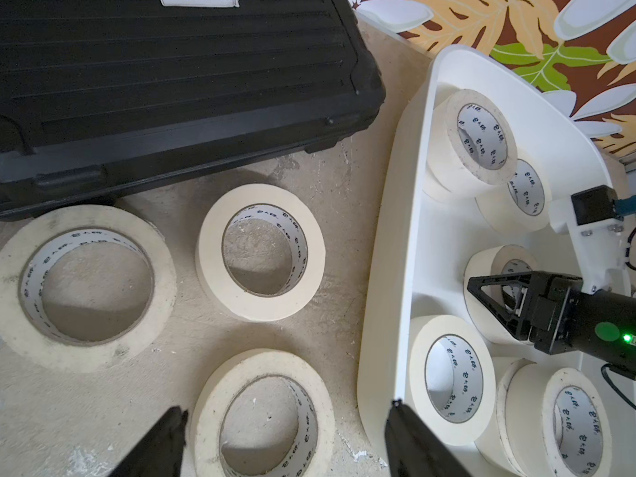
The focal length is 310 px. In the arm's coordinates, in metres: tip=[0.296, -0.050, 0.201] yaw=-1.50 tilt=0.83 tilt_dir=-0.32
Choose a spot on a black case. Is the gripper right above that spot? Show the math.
Black case: pixel (123, 89)
Where the gripper would land: (214, 377)
Offset right in the image ≈ -0.082 m
Offset up in the image ≈ 0.183 m
Image right, in the arm's axes = (cos(yaw), sin(yaw)) = (cos(-1.50), sin(-1.50)) = (0.071, -0.997)
Image up, in the arm's axes = (-sin(yaw), cos(yaw)) = (0.997, 0.071)
Move = offset right × image right + offset up × image up = -0.082 × (0.071, -0.997) + 0.183 × (0.997, 0.071) = (0.177, 0.095) m
Goal = tip + move = (0.296, -0.050) + (0.177, 0.095) = (0.473, 0.045) m
Length of the move = √(0.177² + 0.095²) = 0.201 m
Lined up (within 0.02 m)? 0.201 ≥ 0.02, so no
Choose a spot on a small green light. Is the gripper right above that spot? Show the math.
Small green light: pixel (626, 337)
Where the gripper would land: (214, 377)
Offset right in the image ≈ 0.309 m
Offset up in the image ≈ 0.026 m
Image right, in the arm's axes = (cos(yaw), sin(yaw)) = (cos(-1.50), sin(-1.50)) = (0.071, -0.997)
Image up, in the arm's axes = (-sin(yaw), cos(yaw)) = (0.997, 0.071)
Move = offset right × image right + offset up × image up = 0.309 × (0.071, -0.997) + 0.026 × (0.997, 0.071) = (0.048, -0.306) m
Goal = tip + move = (0.296, -0.050) + (0.048, -0.306) = (0.344, -0.356) m
Length of the move = √(0.048² + (-0.306)²) = 0.310 m
Lined up (within 0.02 m)? 0.310 ≥ 0.02, so no
